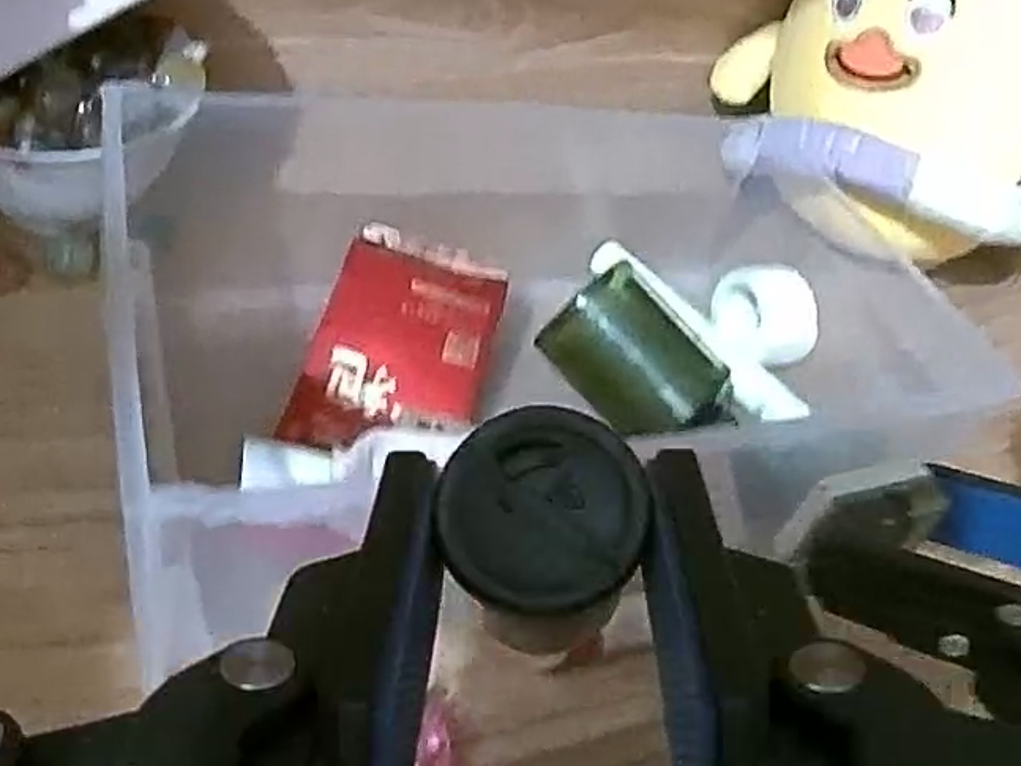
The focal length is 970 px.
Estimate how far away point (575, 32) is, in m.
0.472
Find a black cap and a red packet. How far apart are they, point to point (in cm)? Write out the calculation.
Black cap: pixel (542, 510), depth ≈ 10.7 cm
Red packet: pixel (401, 346), depth ≈ 30.0 cm
Gap across the image ≈ 4.5 cm
Depth gap = 30.0 − 10.7 = 19.3 cm
Distance = √(gap across the image² + depth gap²) = √(4.5² + 19.3²) = 19.8 cm
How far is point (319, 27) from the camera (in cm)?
41.2
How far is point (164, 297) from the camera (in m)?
0.316
